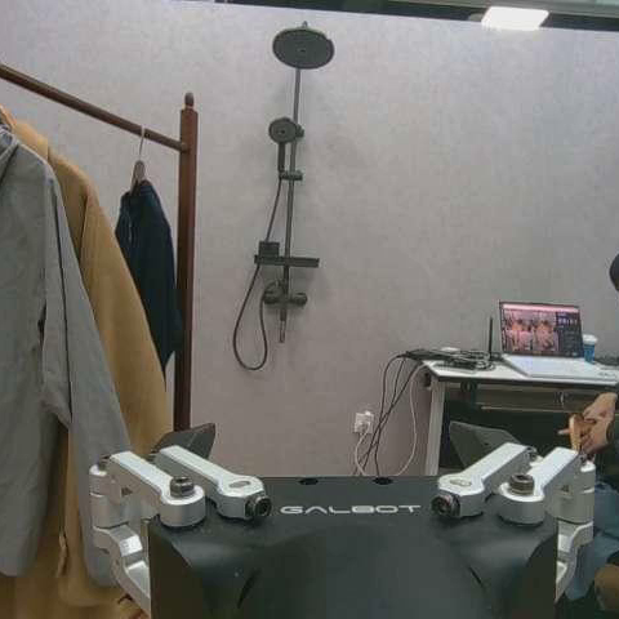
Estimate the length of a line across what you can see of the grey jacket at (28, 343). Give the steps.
Actual size ≈ 61.4 cm
Endpoints: (22, 146), (35, 556)
Apparent size = sqrt((35 - 22)^2 + (556 - 146)^2) = 410 px
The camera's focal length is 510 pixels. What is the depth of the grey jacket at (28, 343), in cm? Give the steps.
Depth = focal length * actual size / apparent size = 510 * 61.4 / 410 = 76.4 cm
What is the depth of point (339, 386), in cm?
232.8
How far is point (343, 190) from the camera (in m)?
2.241
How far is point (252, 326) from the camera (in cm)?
229.4
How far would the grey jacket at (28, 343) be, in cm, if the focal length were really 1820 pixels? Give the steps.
Depth = focal length * actual size / apparent size = 1820 * 61.4 / 410 = 272.6 cm
